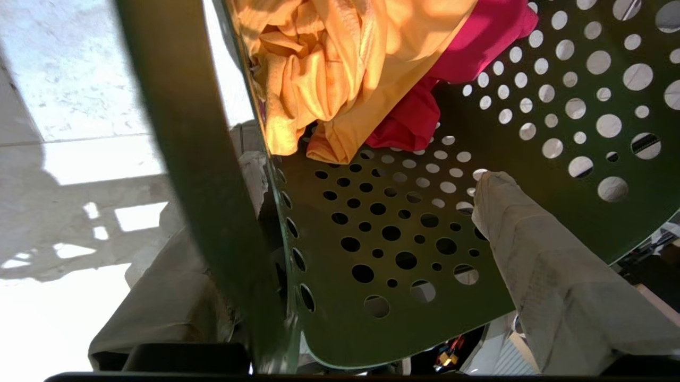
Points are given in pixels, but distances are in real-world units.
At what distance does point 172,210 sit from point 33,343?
0.274 meters

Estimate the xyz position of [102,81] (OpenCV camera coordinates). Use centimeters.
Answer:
(-24.6, -11.6, 35.6)

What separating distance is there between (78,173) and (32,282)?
0.551 feet

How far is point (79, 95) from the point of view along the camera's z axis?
0.353m

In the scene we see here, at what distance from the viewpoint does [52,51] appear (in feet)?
1.074

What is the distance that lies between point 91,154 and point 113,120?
48mm

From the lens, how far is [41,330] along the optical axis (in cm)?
47.1

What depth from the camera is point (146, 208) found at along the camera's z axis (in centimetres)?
44.5

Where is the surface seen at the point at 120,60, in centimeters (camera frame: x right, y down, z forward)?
(-22.7, -13.8, 35.4)

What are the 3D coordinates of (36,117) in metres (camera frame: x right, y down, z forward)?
(-0.307, -0.076, 0.347)

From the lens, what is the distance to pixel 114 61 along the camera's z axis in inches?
13.87

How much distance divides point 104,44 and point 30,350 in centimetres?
44.3

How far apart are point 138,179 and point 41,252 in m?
0.148

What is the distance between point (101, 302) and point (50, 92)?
0.989ft

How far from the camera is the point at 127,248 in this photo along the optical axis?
0.463 meters

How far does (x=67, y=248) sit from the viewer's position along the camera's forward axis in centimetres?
42.8

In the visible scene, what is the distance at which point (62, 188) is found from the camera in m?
0.390

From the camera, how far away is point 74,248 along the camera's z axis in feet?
1.417
